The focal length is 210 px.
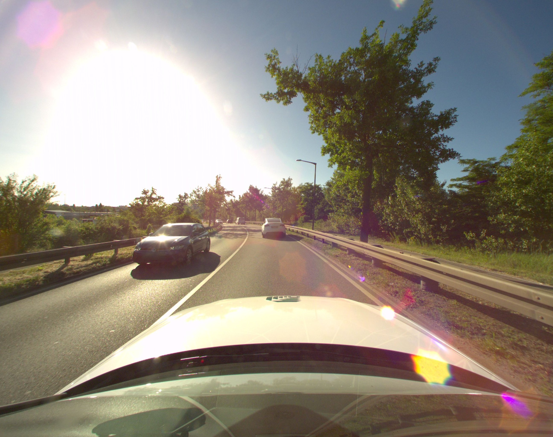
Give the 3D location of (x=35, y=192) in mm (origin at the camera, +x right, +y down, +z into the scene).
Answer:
(-10592, -1073, 8955)

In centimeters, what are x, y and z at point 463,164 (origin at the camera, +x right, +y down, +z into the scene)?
(1311, -372, 1481)

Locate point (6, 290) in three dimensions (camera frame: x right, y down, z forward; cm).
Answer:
(-566, 149, 428)

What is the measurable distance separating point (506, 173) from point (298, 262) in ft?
32.8

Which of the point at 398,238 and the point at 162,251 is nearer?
the point at 162,251

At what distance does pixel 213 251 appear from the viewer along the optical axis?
10100 mm

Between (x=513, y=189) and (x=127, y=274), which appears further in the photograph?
(x=513, y=189)

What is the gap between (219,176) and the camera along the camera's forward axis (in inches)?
1616

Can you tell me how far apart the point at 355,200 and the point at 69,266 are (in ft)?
57.6

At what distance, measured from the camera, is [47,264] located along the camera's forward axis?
640 cm

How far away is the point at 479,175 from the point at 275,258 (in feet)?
49.3

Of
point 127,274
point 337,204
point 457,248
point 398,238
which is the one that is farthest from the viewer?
point 337,204

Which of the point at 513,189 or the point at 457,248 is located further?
the point at 457,248

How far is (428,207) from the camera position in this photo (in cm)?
1395

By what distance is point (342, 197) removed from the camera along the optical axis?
772 inches

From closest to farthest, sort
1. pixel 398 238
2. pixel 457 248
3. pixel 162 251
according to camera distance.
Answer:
pixel 162 251 < pixel 457 248 < pixel 398 238

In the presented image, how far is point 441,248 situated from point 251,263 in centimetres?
1071

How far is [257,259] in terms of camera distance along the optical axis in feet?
25.0

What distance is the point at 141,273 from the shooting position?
5.96 metres

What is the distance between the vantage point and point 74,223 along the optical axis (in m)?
11.3

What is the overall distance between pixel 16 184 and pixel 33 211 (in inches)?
45.8

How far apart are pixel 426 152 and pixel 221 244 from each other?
11.0 metres

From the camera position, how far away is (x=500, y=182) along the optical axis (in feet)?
30.2
